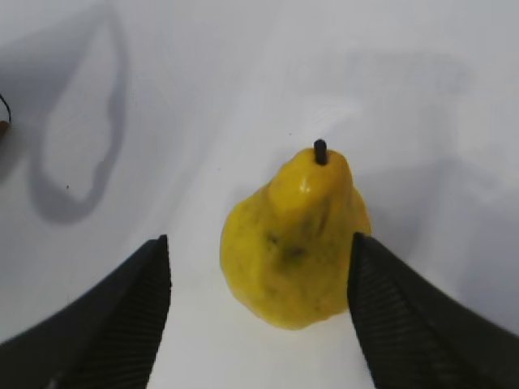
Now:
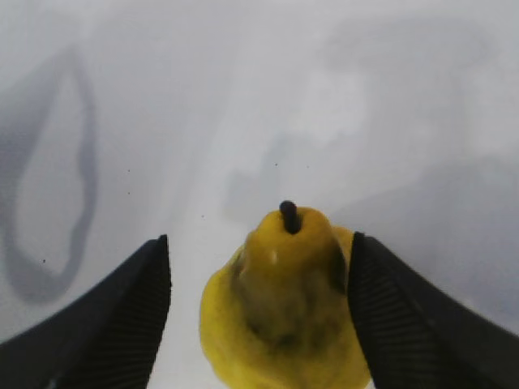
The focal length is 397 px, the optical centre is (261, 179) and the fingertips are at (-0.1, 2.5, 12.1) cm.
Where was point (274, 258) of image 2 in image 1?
[303, 181]
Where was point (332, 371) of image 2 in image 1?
[329, 285]
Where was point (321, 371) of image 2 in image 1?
[321, 283]
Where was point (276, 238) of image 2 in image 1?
[308, 167]
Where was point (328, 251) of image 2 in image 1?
[345, 183]
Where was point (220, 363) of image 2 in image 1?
[237, 272]
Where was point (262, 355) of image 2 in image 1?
[276, 262]
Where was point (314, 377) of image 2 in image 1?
[313, 286]
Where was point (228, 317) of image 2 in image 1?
[251, 232]
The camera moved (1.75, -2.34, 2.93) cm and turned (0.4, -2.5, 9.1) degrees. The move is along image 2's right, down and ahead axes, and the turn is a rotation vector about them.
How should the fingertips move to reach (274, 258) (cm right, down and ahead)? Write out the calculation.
Same point in image 1: (303, 181)
Lens distortion: small
Without the rotation = (303, 181) rotated by (-0.4, 2.5, -9.1) degrees = (321, 176)
Shift in y = 176 - 258 = -82 px
Pixels from centre = 176 - 179 = -3 px
Depth = (focal length * move down - pixels from centre * move ahead) / shift = (397 * (-2.34) - (-3) * 2.93) / (-82) = (-928.98 - (-8.79)) / (-82) = -920.19 / (-82) = 11.2 cm
Right of the camera = (x - centre x) * depth / focal length = (274 - 261) * 11.2 / 397 = 0.4 cm
Down from the camera = (y - centre y) * depth / focal length = (258 - 179) * 11.2 / 397 = 2.2 cm
From the fingertips = (right, down, depth) - fingertips = (0.4, 2.2, 11.2) - (-0.1, 2.5, 12.1) = (0.5, -0.3, -0.9) cm
Would closing now pinch that exact spot? yes
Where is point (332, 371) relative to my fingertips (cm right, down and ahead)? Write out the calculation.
Same point in image 1: (329, 285)
Lens distortion: small
Without the rotation = (329, 285) rotated by (-0.4, 2.5, -9.1) degrees = (363, 275)
Shift in y = 275 - 371 = -96 px
Pixels from centre = 275 - 179 = 96 px
Depth = (focal length * move down - pixels from centre * move ahead) / shift = (397 * (-2.34) - 96 * 2.93) / (-96) = (-928.98 - 281.28) / (-96) = -1210.26 / (-96) = 12.6 cm
Right of the camera = (x - centre x) * depth / focal length = (332 - 261) * 12.6 / 397 = 2.3 cm
Down from the camera = (y - centre y) * depth / focal length = (371 - 179) * 12.6 / 397 = 6.1 cm
From the fingertips = (right, down, depth) - fingertips = (2.3, 6.1, 12.6) - (-0.1, 2.5, 12.1) = (2.4, 3.6, 0.5) cm
Would closing now pinch that exact spot? no
